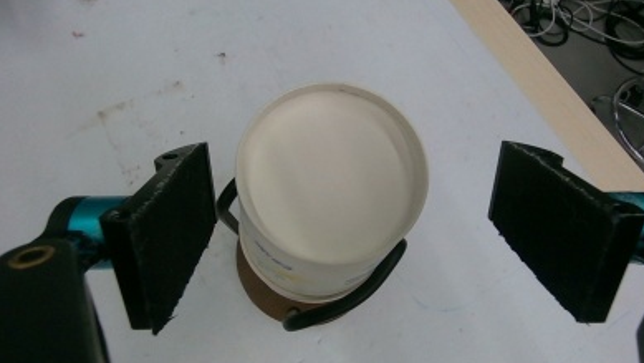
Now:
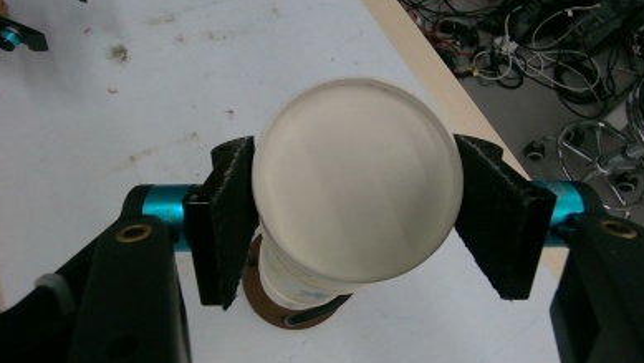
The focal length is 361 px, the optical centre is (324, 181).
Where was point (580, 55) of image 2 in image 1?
[637, 3]
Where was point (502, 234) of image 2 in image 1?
on the gripper
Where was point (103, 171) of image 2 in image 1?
[66, 130]
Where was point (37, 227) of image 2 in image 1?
out of view
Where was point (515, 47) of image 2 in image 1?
out of view
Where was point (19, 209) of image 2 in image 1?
out of view
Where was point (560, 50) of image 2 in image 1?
out of view
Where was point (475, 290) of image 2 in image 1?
hidden
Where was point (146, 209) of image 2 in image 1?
on the gripper
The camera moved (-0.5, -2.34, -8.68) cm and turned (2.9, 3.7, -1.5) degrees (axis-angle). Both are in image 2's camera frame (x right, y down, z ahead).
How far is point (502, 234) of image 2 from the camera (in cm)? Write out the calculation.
Match in image 1: it moves with the camera, so can't triangulate
Depth ≈ 8.3 cm
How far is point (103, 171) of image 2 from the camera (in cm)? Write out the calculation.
Match in image 1: (66, 130)
Lens distortion: small
Corrected for the turn = (66, 130) rotated by (-2.9, -3.7, 1.5) degrees = (32, 139)
Shift in x = 32 − 103 = -71 px
Pixels from centre = 32 − 324 = -292 px
Depth = (focal length × move right − pixels from centre × move ahead) ÷ shift = (361 × (-0.5) − (-292) × (-8.68)) ÷ (-71) = (-180.5 − 2534.56) ÷ (-71) = -2715.06 ÷ (-71) = 38.2 cm
